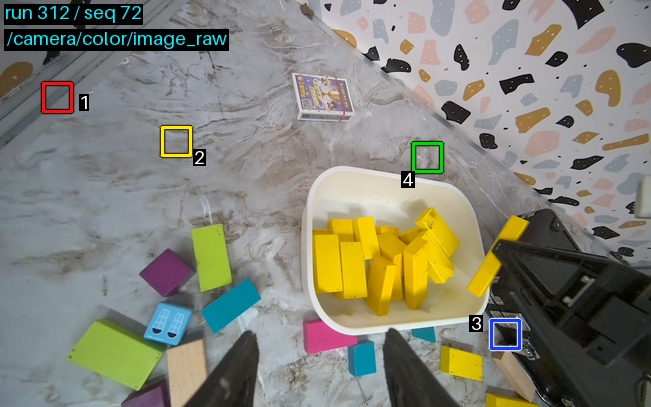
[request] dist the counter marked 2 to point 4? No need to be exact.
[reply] It comes to 38 cm.
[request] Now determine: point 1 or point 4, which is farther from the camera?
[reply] My answer is point 4.
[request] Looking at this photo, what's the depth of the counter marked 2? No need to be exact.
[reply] The camera is 26 cm from the counter marked 2.
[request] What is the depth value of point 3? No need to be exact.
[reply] Its depth is about 34 cm.
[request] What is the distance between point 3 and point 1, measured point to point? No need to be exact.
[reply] Roughly 63 cm in a straight line.
